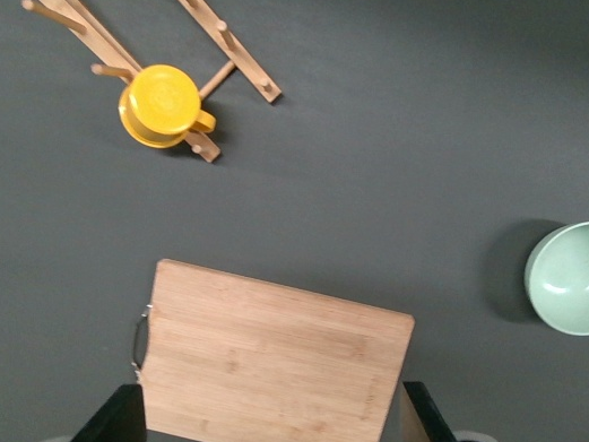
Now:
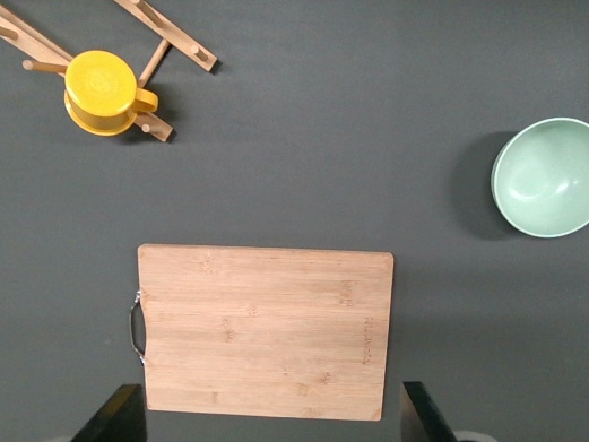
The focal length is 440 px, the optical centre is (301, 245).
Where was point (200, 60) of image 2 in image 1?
[264, 90]
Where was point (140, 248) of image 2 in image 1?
[161, 262]
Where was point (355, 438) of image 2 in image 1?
out of view
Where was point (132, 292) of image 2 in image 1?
[142, 304]
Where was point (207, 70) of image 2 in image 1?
[268, 101]
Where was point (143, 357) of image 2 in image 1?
[139, 372]
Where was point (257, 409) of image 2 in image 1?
out of view
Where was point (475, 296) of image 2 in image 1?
[485, 374]
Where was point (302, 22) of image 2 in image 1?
[372, 73]
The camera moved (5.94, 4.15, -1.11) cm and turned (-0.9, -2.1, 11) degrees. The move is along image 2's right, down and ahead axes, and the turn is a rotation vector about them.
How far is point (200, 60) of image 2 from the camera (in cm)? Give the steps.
Match in image 1: (264, 90)
Lens distortion: small
Without the rotation = (264, 90) rotated by (0.9, 2.1, -11) degrees = (250, 91)
Disparity in x = 250 - 200 = 50 px
Pixels from centre = 250 - 301 = -51 px
Depth = (focal length * move right - pixels from centre * move ahead) / disparity = (440 * 5.94 - (-51) * (-1.11)) / 50 = (2613.6 - 56.61) / 50 = 2556.99 / 50 = 51.1 cm
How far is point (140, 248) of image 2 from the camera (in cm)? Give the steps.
Match in image 1: (161, 262)
Lens distortion: small
Without the rotation = (161, 262) rotated by (0.9, 2.1, -11) degrees = (184, 280)
Disparity in x = 184 - 140 = 44 px
Pixels from centre = 184 - 301 = -117 px
Depth = (focal length * move right - pixels from centre * move ahead) / disparity = (440 * 5.94 - (-117) * (-1.11)) / 44 = (2613.6 - 129.87) / 44 = 2483.73 / 44 = 56.4 cm
